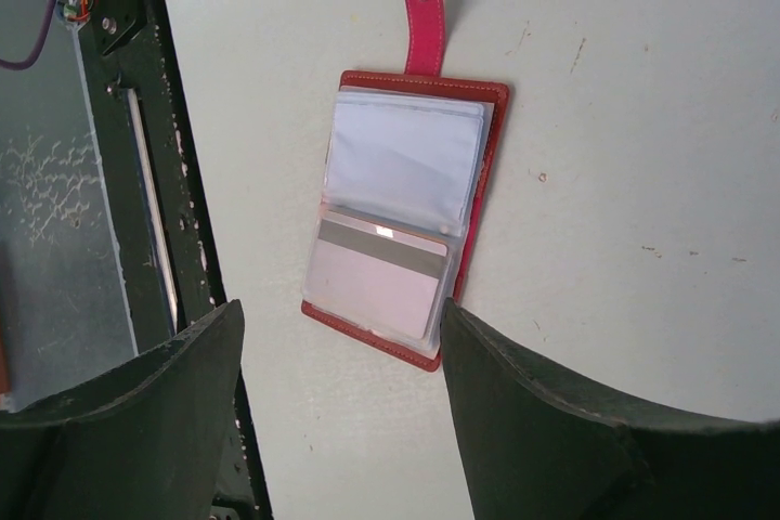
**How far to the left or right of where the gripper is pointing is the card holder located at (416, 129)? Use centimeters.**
right: 4.1

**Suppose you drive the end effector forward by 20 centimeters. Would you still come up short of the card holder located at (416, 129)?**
No.

